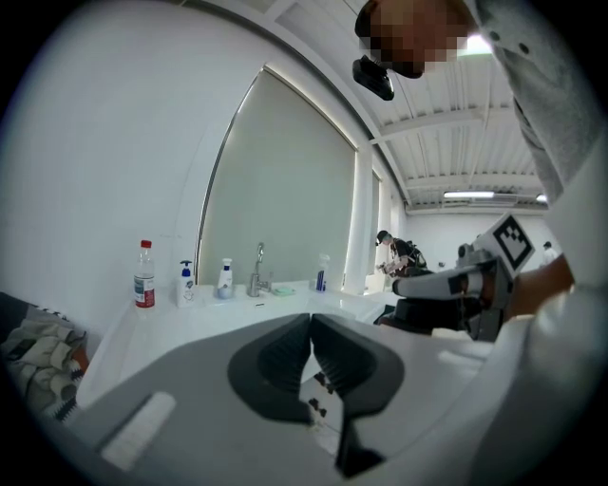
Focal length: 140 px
Input: Tell me the distance between the camera and the point at (317, 226). Use m. Roughly is fine. Reply in plain English.
Output: 1.3 meters or so.
Input: Depth to the point at (349, 305), please. Use m. Roughly is fine. Reply in plain English.
Output: It's about 0.7 meters away.
Input: What's the depth of the point at (313, 214) in this frame in m? Roughly is fine. Reply in plain English.
Output: Looks like 1.3 meters.
Input: The point at (393, 184) or the point at (333, 171), farther from camera? Reply in plain English.
Output: Farther: the point at (393, 184)
Input: Measured from the camera, is the point at (278, 121) farther than the point at (343, 164)?
Output: no
